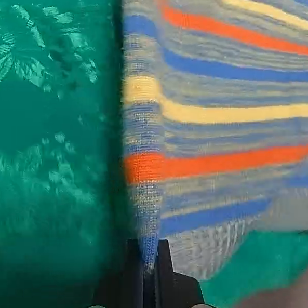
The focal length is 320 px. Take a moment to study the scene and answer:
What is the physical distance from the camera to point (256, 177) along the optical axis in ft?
0.542

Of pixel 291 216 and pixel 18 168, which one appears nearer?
pixel 18 168

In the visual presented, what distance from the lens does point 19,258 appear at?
11.8 centimetres

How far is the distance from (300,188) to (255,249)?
0.154 ft

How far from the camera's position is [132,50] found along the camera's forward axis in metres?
0.137

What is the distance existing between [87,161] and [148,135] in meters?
0.028

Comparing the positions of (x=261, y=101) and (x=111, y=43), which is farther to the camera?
(x=261, y=101)

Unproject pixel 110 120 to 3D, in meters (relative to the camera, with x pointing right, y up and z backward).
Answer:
(-0.019, 0.015, -0.138)

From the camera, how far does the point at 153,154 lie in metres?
0.128

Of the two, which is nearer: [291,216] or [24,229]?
[24,229]

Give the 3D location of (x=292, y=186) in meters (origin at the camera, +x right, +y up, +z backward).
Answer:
(0.082, -0.019, -0.178)

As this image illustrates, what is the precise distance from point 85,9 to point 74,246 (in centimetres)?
10.9

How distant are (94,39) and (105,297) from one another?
11.0 centimetres

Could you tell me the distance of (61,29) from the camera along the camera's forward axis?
0.439 feet

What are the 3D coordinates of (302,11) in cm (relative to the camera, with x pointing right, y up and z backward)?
(12.0, 11.6, -22.1)

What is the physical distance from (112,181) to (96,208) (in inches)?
0.53

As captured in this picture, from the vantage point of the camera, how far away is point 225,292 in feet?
0.569

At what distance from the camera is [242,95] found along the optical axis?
0.173 meters

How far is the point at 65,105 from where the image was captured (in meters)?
0.130

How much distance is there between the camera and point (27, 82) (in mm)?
124

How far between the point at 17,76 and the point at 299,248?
7.76 inches

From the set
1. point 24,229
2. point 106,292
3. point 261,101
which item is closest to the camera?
point 106,292

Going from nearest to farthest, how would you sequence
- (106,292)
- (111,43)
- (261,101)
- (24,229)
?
(106,292) < (24,229) < (111,43) < (261,101)
